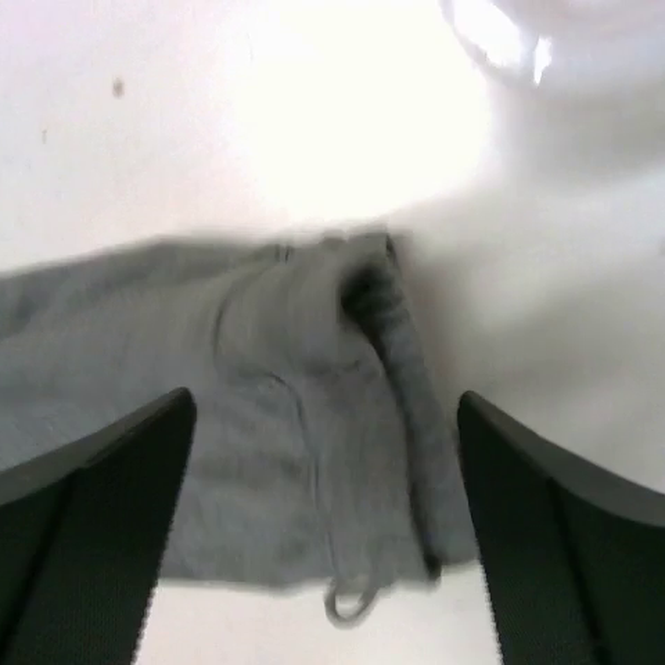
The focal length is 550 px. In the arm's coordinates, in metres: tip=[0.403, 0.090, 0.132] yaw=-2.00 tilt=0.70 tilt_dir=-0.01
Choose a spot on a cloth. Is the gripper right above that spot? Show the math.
Cloth: pixel (323, 477)
Where the gripper would land: (392, 336)
Gap right in the image ≈ -0.027 m
Gap up in the image ≈ -0.064 m
Image right, in the arm's axes = (cos(yaw), sin(yaw)) = (cos(-2.00), sin(-2.00)) = (-0.416, -0.909)
Image up, in the arm's axes = (-sin(yaw), cos(yaw)) = (0.909, -0.416)
Move = gap right × image right + gap up × image up = -0.027 × (-0.416, -0.909) + (-0.064) × (0.909, -0.416) = (-0.047, 0.051) m
New position = tip + move = (0.403, 0.090) + (-0.047, 0.051) = (0.356, 0.141) m
Length of the move = √((-0.047)² + 0.051²) = 0.069 m
Lined up (within 0.02 m)? 0.069 ≥ 0.02, so no
